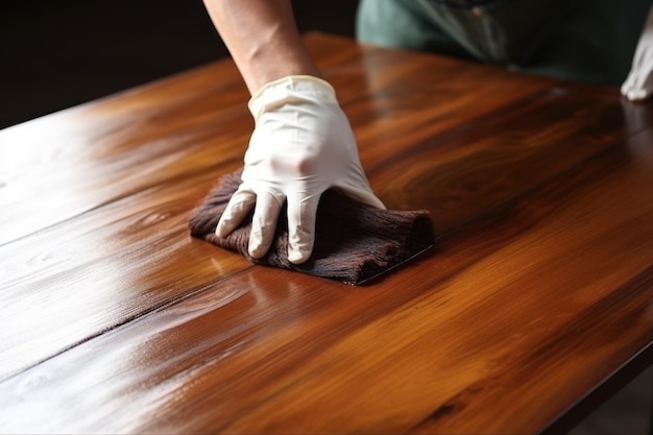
[request] How far into the scene is point (265, 174), counting from the camera? Measure in m.
[reply] 1.57 m
[request] the depth at the glove cuff located at (290, 93)? Measure in m.
[reply] 1.62 m
[request] The dark brown cloth located at (335, 233): less than 0.7 m from camera? (Y/N)
[reply] N
[request] Tell me whether point (580, 35) is closer to the camera than point (266, 93). (Y/N)
[reply] N
[request] how far away is point (57, 344) from the camera in this shot
Measure in m.
[reply] 1.42 m
